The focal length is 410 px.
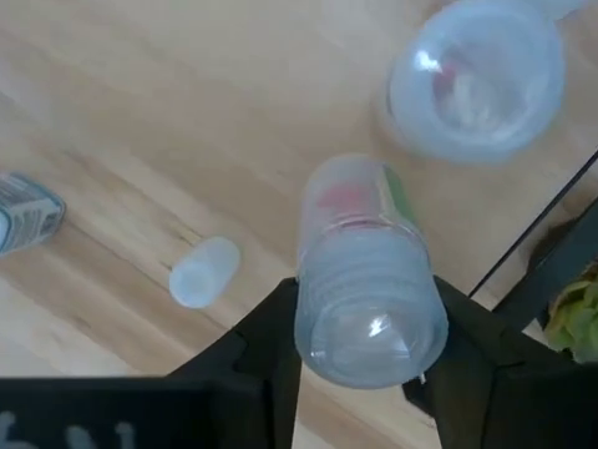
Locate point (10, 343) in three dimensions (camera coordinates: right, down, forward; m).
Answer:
(-0.248, 0.102, 0.352)

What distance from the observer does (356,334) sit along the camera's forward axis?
0.081 meters

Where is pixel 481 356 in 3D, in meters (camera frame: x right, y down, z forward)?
(0.029, 0.021, 0.064)

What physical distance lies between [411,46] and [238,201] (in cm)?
16.1

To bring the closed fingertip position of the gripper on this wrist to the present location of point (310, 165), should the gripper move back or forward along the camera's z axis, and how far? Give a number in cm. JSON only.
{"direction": "forward", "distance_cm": 18.4}

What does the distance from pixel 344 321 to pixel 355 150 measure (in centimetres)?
22.1

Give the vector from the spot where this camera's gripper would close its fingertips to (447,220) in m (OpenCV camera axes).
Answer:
(0.094, -0.022, 0.182)

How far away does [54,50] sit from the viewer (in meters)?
0.293

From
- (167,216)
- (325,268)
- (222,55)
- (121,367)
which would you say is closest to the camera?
(325,268)

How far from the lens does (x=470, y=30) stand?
25.2cm

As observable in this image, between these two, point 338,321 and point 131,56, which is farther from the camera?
point 131,56

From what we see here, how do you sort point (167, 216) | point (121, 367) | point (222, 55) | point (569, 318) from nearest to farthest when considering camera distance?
point (569, 318)
point (222, 55)
point (167, 216)
point (121, 367)

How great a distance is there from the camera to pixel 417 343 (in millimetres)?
81

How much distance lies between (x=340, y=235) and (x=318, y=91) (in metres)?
0.212

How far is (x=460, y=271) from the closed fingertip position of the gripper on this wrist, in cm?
21.8

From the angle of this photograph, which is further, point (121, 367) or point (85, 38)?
point (121, 367)

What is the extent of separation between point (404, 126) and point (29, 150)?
28.0 centimetres

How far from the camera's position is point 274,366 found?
7.2 cm

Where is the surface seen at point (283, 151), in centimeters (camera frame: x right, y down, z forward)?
(-1.1, -5.2, 29.3)

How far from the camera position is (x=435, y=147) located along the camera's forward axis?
10.89 inches

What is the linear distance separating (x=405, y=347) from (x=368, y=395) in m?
0.275

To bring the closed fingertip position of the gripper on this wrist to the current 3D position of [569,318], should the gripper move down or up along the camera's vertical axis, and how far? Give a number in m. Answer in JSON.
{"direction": "down", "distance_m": 0.035}

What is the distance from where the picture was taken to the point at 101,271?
32.9 cm

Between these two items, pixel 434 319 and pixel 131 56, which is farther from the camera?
pixel 131 56

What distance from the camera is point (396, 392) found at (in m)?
0.325

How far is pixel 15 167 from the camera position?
31.6 cm

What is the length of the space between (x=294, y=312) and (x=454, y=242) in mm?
232
